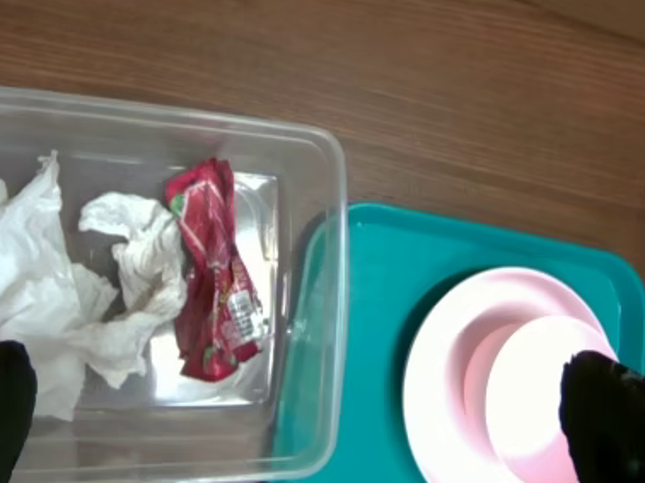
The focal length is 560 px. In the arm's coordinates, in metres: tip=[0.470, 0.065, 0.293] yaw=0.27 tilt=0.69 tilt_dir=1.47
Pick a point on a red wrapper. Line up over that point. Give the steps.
Red wrapper: at (217, 326)
Where the gripper would land: (180, 302)
Gap right in the picture: about 0.023 m
Gap up in the picture: about -0.015 m
Picture right, in the arm's axes = (cos(yaw), sin(yaw)) = (cos(0.27), sin(0.27)) = (0.964, 0.267)
Picture up, in the arm's axes = (-sin(yaw), cos(yaw)) = (-0.267, 0.964)
Move = gap right * picture right + gap up * picture up = 0.023 * (0.964, 0.267) + (-0.015) * (-0.267, 0.964) = (0.026, -0.008) m
Target = tip + move = (0.470, 0.065) + (0.026, -0.008) = (0.496, 0.057) m
Length of the move = sqrt(0.026^2 + (-0.008)^2) = 0.027 m
Lined up before moving (within 0.02 m)? 0.027 >= 0.02, so no
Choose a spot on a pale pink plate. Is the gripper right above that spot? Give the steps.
Pale pink plate: at (505, 296)
Where the gripper would land: (180, 302)
Gap right in the picture: about 0.249 m
Gap up in the picture: about 0.003 m
Picture right, in the arm's axes = (cos(yaw), sin(yaw)) = (cos(0.27), sin(0.27)) = (0.964, 0.267)
Picture up, in the arm's axes = (-sin(yaw), cos(yaw)) = (-0.267, 0.964)
Move = gap right * picture right + gap up * picture up = 0.249 * (0.964, 0.267) + 0.003 * (-0.267, 0.964) = (0.239, 0.069) m
Target = tip + move = (0.470, 0.065) + (0.239, 0.069) = (0.709, 0.134) m
Length of the move = sqrt(0.239^2 + 0.069^2) = 0.249 m
Lined up (within 0.02 m)? 0.249 >= 0.02, so no
